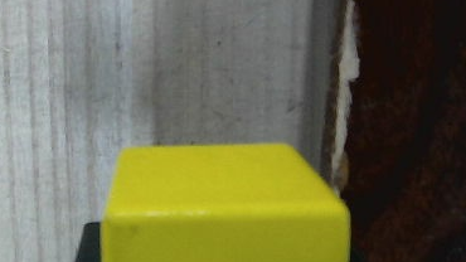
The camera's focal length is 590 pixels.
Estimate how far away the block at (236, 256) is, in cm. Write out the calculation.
Real size ≈ 5.2 cm
Endpoints: (102, 256), (348, 256)
Size in the image = 348 − 102 = 246 px
Distance = focal length × real size ÷ size in the image = 590 × 5.2 ÷ 246 = 12.5 cm
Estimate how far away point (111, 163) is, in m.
0.25
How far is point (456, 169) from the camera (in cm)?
16.6
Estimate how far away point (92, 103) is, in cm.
24.9
